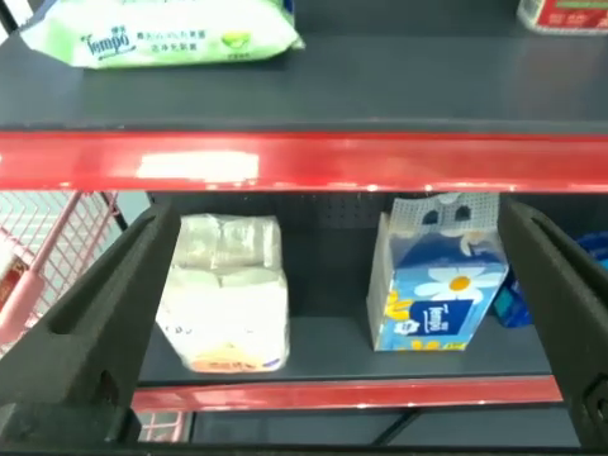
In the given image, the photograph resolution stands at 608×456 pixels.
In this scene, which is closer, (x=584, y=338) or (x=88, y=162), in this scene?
(x=584, y=338)

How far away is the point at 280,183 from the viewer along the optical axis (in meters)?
0.28

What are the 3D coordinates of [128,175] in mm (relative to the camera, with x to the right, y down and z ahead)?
(-116, -35, 278)

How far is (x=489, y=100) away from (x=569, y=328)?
0.803 feet

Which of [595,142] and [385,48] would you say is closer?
[595,142]

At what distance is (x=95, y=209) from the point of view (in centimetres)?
62.4

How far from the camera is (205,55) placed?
1.028ft

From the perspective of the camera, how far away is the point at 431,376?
0.59 meters

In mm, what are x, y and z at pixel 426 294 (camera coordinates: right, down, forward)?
(146, 80, 499)

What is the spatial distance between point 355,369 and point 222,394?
18.9 centimetres

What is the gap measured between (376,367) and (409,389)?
0.05m

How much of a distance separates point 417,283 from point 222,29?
0.33m

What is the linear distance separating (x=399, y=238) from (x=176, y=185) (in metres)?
0.29

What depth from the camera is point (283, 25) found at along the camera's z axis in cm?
29.5

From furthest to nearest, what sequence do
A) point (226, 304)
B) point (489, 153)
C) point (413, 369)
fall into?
point (413, 369) → point (226, 304) → point (489, 153)

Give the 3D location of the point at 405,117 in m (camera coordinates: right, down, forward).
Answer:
(0.068, -0.074, 0.278)

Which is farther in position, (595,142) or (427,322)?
(427,322)

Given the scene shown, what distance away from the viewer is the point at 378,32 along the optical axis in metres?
0.38

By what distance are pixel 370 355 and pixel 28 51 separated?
1.755 ft

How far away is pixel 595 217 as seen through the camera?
2.446ft

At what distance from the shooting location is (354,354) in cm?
60.8

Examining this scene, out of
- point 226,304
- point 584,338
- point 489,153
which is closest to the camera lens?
point 584,338

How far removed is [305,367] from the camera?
59.5 centimetres
